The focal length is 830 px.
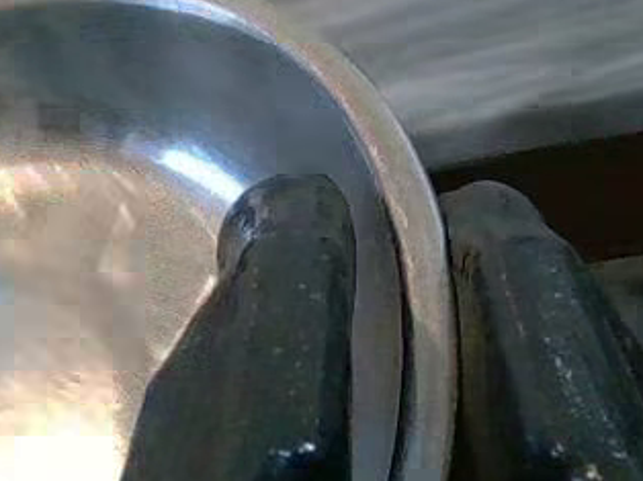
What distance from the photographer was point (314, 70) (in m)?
0.118

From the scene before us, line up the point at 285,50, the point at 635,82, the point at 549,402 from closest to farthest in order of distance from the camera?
the point at 549,402, the point at 285,50, the point at 635,82

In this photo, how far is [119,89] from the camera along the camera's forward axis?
0.155 metres

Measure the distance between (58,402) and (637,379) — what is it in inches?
3.91

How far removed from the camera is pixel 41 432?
0.440ft

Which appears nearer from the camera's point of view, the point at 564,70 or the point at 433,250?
the point at 433,250

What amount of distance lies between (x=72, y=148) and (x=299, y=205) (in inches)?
3.46

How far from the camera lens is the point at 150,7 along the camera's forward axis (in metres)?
0.139

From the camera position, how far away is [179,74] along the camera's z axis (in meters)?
0.146

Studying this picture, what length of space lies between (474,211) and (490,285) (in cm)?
1.6

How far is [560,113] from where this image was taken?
0.240 metres

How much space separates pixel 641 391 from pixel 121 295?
10.2 cm

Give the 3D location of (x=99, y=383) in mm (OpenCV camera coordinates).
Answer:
(-36, 23, 138)

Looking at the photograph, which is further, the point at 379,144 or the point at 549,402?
the point at 379,144

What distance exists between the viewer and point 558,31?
0.904 ft

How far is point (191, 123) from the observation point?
15.2 cm

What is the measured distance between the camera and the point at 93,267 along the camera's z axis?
15.3 cm

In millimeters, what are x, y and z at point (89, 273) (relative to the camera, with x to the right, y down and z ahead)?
(-42, 6, 152)

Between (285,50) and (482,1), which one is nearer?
(285,50)

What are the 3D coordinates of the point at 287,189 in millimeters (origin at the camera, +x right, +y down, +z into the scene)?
(-4, -6, 95)

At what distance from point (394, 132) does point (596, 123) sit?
0.157m

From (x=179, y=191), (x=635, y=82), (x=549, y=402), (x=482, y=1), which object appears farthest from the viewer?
(x=482, y=1)
